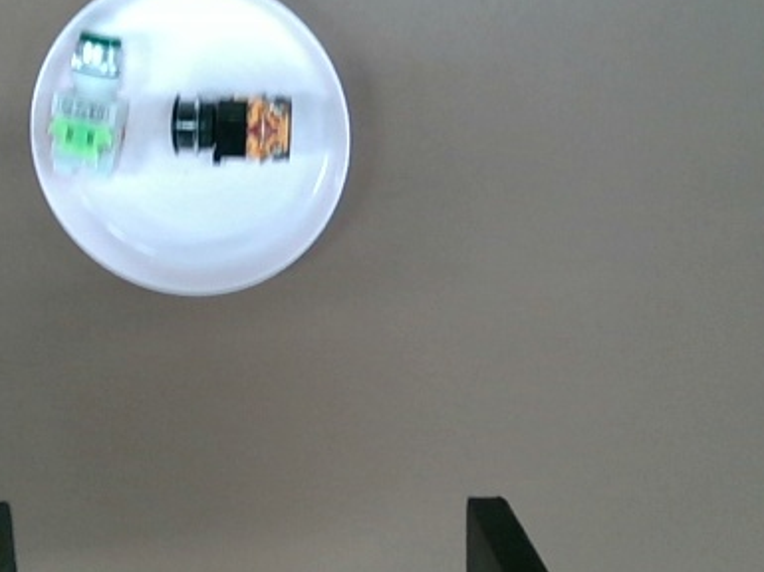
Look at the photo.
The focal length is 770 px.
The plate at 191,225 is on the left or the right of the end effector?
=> Left
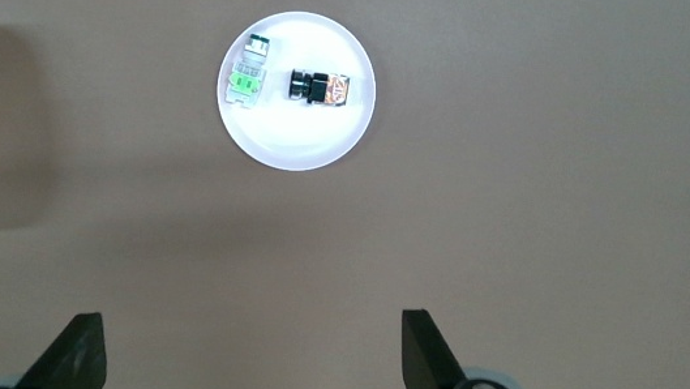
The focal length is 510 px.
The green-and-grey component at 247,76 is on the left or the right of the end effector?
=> Left
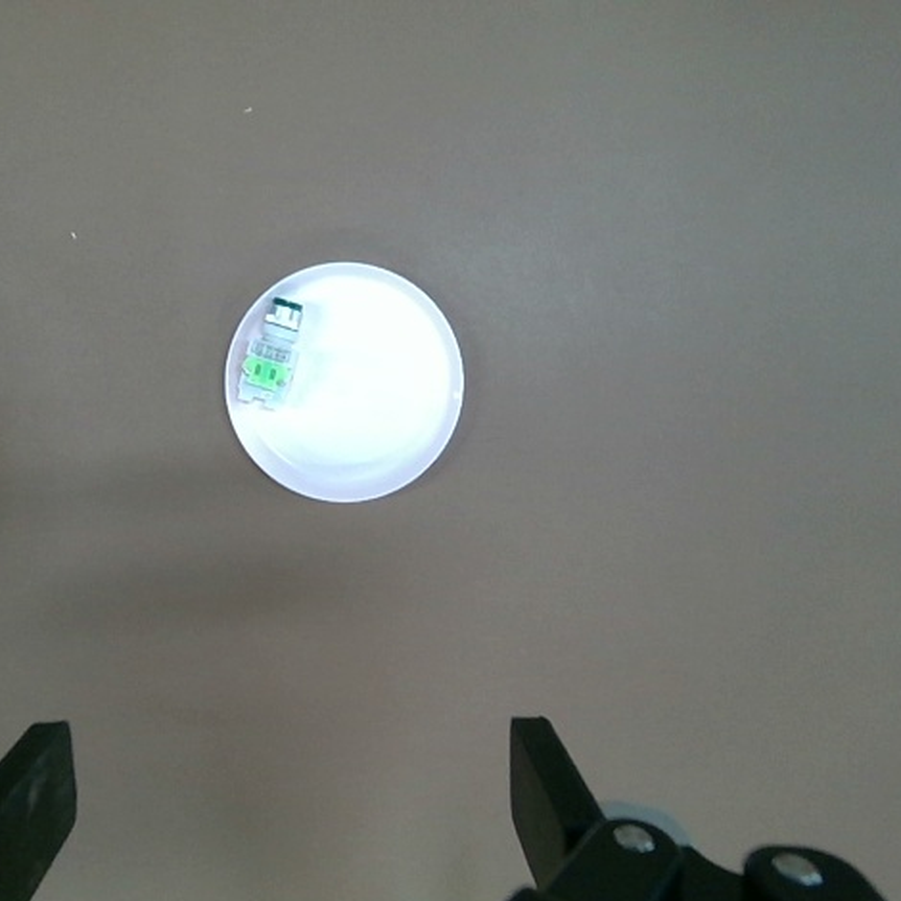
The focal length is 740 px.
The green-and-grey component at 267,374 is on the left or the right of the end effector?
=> Left
